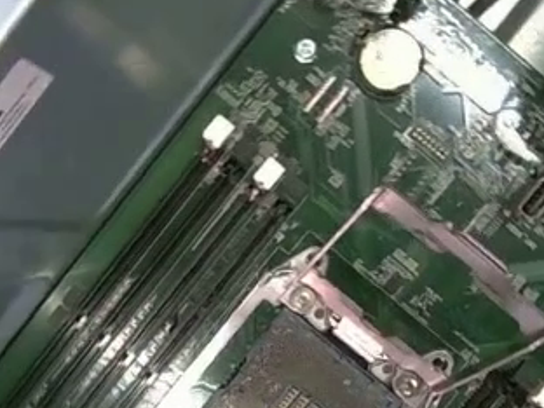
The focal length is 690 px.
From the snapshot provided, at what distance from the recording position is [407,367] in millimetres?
226

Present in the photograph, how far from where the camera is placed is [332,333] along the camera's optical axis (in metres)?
0.232

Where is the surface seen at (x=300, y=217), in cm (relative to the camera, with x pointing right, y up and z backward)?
(1.0, -0.5, -24.0)

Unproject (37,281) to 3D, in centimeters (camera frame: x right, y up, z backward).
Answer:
(-7.7, -2.6, -22.6)

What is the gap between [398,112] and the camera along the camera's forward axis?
0.791ft

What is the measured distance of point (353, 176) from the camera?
240mm

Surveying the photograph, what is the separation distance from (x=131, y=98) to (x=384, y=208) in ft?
0.314

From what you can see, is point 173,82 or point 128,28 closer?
point 128,28

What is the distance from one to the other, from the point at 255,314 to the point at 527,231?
9.8 centimetres

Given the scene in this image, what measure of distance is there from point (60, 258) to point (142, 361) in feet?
0.148

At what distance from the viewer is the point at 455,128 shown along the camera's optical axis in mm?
240

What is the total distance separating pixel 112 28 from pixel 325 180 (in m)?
0.110

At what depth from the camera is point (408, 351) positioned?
8.82 inches

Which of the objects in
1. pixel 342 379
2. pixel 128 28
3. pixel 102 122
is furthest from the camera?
pixel 342 379

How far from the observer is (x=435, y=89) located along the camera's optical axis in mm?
241

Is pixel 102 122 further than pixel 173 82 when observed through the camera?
No

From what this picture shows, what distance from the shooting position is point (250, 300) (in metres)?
0.237

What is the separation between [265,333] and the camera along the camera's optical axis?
9.19 inches

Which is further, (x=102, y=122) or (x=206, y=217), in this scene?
(x=206, y=217)

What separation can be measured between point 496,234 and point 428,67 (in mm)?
62

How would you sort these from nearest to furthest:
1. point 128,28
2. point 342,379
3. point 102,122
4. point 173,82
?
point 128,28 < point 102,122 < point 173,82 < point 342,379

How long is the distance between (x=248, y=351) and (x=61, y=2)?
14.4 cm

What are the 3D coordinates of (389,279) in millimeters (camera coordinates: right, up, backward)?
(41, -26, -238)
